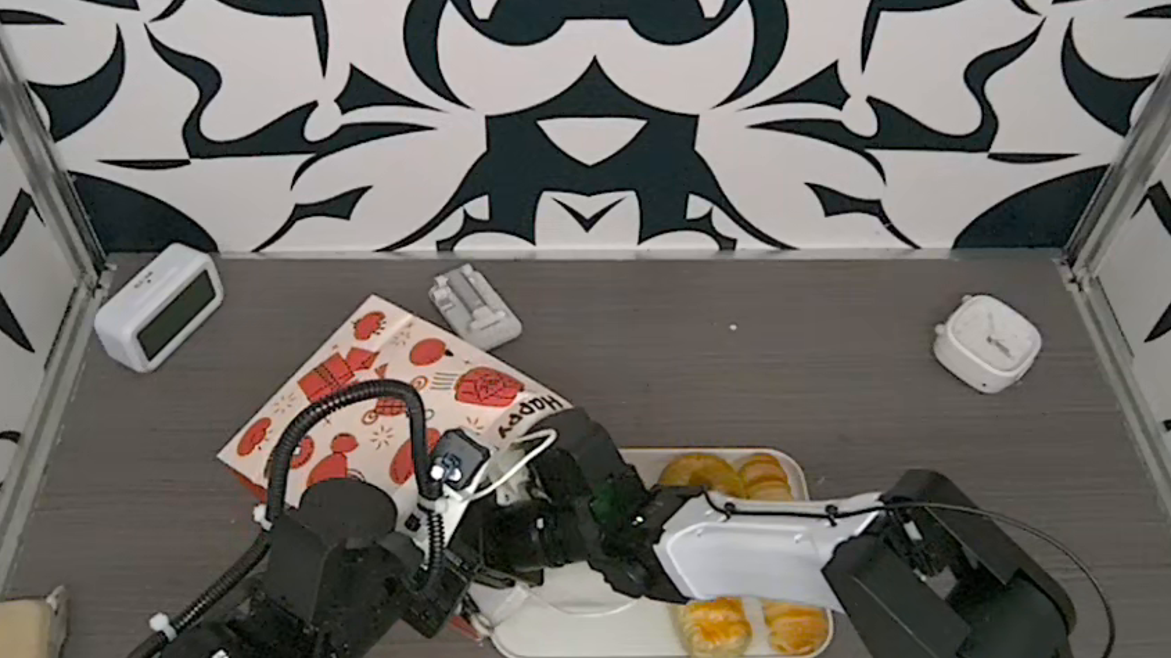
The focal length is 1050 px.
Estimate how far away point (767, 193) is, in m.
1.215
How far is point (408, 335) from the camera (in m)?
0.954
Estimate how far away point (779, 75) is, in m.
1.102
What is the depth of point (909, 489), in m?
0.591
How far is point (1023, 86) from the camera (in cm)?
110.5
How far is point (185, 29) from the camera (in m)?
1.050
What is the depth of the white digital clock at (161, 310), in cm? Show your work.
True size ≈ 14.3 cm
Edge pixels: (112, 359), (210, 261)
Apparent size = sqrt((210 - 112)^2 + (359 - 261)^2) = 139 px
Distance = focal length * true size / apparent size = 1050 * 14.3 / 139 = 108.0 cm
